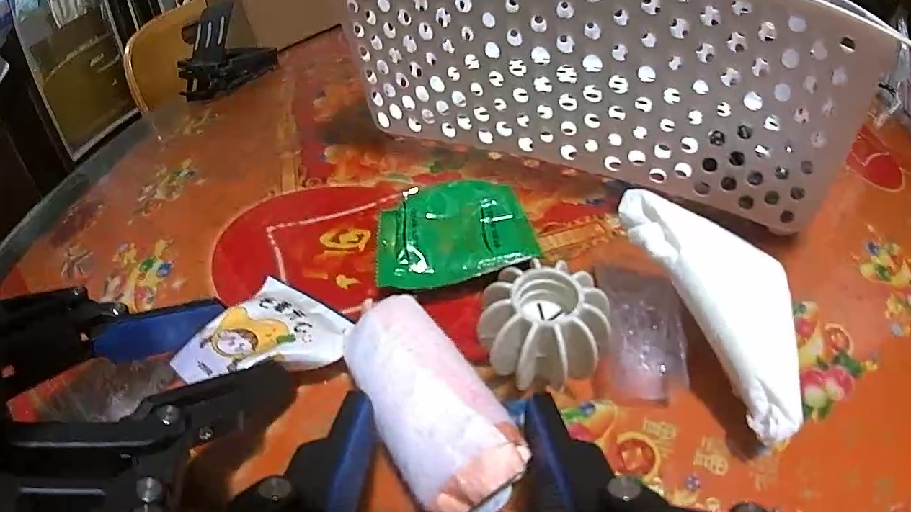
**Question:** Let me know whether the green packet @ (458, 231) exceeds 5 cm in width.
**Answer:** Yes.

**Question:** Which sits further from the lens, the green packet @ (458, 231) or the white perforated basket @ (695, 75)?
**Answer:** The green packet.

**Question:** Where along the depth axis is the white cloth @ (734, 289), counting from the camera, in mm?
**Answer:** Around 126 mm.

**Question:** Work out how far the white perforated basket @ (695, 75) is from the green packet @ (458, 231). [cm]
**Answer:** Around 12.1 cm.

